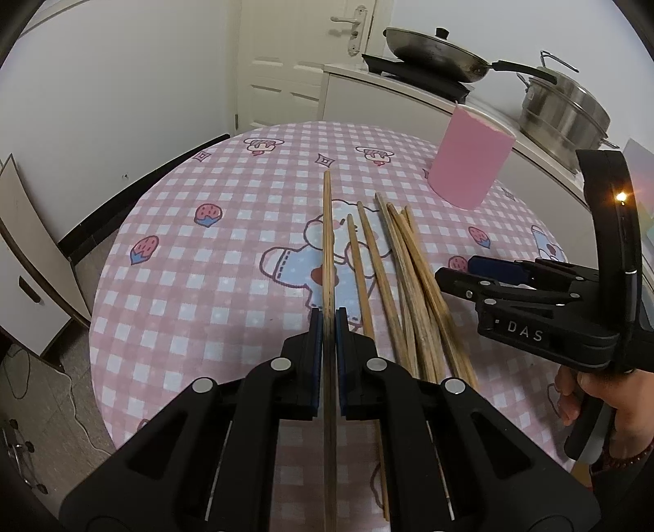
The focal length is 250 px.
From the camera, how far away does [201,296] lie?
154 millimetres

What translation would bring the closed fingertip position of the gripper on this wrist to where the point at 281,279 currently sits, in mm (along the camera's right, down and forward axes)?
(-33, -16, 43)

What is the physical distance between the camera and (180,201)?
0.689ft

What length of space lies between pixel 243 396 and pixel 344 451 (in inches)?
3.43

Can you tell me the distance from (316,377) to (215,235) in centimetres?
15.4

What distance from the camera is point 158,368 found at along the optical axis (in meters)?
0.116

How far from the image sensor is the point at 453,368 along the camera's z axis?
0.137 m

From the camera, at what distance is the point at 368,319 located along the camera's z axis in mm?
158

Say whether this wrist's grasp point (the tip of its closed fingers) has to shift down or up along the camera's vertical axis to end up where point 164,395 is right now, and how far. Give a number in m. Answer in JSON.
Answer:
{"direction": "down", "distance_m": 0.048}

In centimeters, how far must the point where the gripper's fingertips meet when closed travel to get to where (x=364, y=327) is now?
3.6

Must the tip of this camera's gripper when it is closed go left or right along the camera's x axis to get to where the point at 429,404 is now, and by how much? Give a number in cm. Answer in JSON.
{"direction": "right", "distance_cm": 3.0}

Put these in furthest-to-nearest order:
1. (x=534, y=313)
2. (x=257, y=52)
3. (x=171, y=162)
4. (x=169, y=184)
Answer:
(x=171, y=162) → (x=257, y=52) → (x=169, y=184) → (x=534, y=313)

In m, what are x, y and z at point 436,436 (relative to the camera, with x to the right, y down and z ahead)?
(0.032, 0.056, 0.056)

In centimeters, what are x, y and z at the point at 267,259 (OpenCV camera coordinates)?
(-4.5, 0.5, 18.3)

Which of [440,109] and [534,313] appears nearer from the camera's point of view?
[534,313]

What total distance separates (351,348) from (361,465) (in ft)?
0.273

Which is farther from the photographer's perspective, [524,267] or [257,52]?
[257,52]

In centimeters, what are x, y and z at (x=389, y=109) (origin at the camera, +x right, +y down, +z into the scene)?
(13.6, -32.3, 49.7)

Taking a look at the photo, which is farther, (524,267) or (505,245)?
(505,245)

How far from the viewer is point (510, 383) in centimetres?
13.6

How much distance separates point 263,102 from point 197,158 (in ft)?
4.136

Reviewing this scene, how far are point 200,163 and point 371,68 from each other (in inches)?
19.77

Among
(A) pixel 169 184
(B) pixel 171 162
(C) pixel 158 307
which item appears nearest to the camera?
(C) pixel 158 307

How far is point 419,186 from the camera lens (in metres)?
0.283

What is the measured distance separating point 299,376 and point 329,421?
0.166 ft

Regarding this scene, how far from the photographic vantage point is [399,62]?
0.562 meters

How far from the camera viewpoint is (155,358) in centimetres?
12.0
